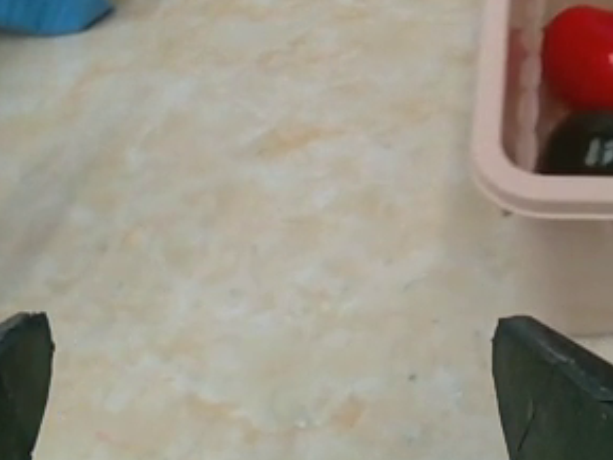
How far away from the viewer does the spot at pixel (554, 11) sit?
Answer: 524 millimetres
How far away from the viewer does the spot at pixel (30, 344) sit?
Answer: 140 millimetres
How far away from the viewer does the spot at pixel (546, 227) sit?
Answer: 330 millimetres
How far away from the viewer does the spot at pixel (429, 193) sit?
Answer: 506 millimetres
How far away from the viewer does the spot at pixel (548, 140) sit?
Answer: 451 millimetres
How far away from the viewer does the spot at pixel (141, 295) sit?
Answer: 513 millimetres
